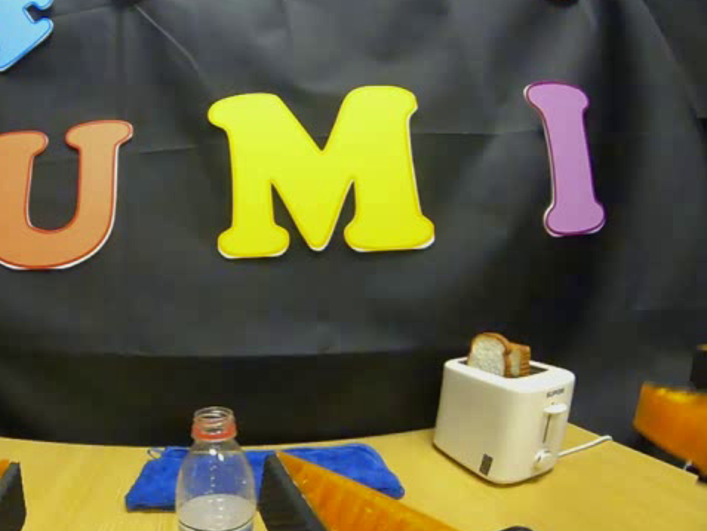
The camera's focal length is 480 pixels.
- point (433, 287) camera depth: 74 cm
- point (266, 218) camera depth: 70 cm
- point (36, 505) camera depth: 39 cm
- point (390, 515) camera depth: 11 cm
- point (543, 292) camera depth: 79 cm
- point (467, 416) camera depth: 62 cm
